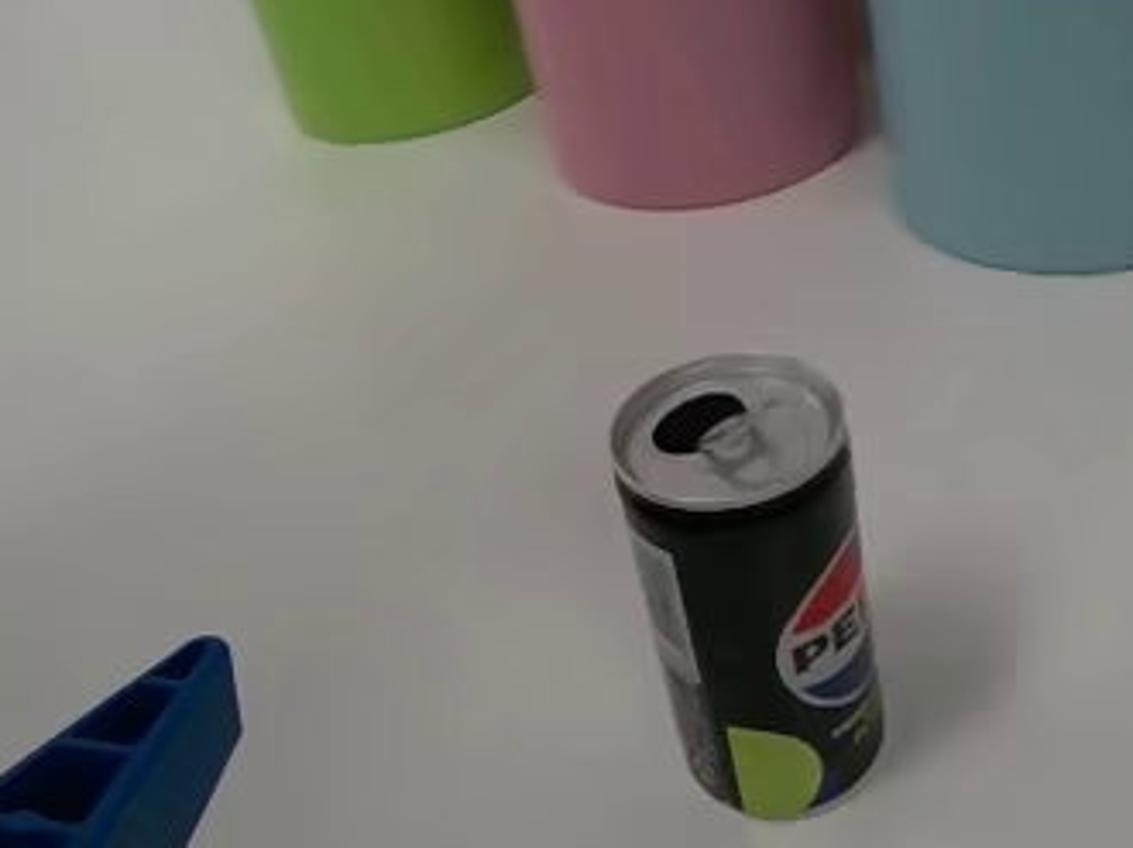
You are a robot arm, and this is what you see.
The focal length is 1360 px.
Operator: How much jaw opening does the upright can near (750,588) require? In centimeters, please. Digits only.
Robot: 5.0
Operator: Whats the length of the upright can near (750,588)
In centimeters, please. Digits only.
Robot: 11.3
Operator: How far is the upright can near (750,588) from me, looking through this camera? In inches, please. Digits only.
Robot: 11.2
